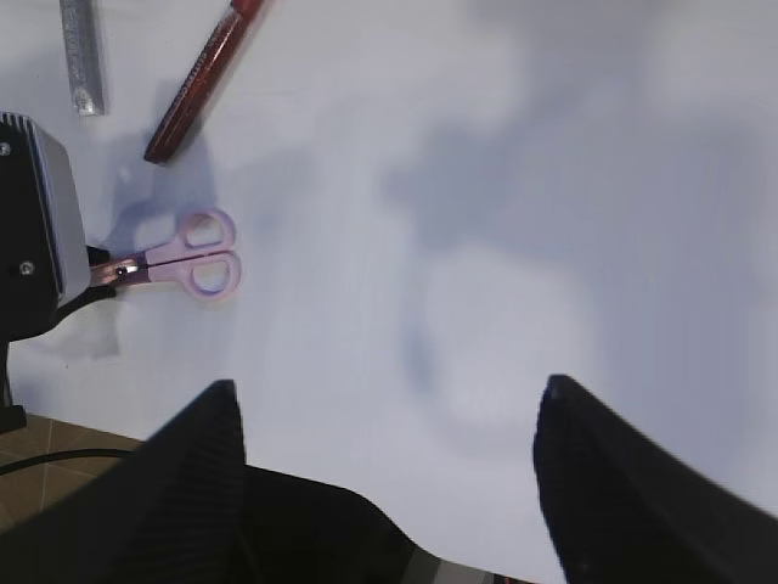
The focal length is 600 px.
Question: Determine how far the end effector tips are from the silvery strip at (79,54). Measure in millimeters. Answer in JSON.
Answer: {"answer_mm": 331}

